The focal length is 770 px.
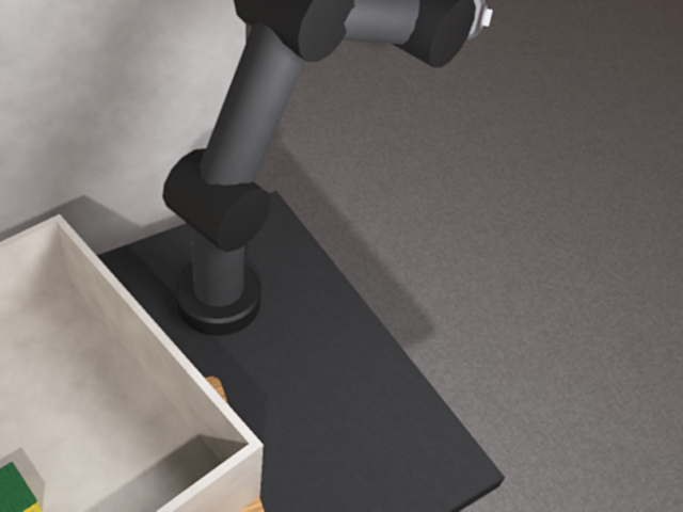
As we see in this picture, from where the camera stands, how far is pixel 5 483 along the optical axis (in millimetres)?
790

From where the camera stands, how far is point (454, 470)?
2.942ft

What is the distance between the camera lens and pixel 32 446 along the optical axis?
33.66 inches

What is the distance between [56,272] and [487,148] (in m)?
1.823

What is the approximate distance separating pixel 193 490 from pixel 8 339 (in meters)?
0.373

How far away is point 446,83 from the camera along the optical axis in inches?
109.05

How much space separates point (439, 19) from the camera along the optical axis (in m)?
0.825

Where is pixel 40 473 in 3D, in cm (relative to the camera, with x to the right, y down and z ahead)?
(-33.2, 23.9, 83.5)

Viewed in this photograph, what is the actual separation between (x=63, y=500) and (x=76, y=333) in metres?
0.222

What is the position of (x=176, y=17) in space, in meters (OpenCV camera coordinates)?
(-0.219, -0.317, 1.014)

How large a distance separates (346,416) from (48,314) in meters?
0.403

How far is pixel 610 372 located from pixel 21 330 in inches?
60.13

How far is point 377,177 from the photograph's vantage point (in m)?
2.400

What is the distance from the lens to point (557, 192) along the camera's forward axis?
8.009ft

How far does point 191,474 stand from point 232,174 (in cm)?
33.8

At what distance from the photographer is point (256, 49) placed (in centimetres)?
77.7

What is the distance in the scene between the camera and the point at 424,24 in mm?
833

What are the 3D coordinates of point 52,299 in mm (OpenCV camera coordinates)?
(-377, 56, 991)
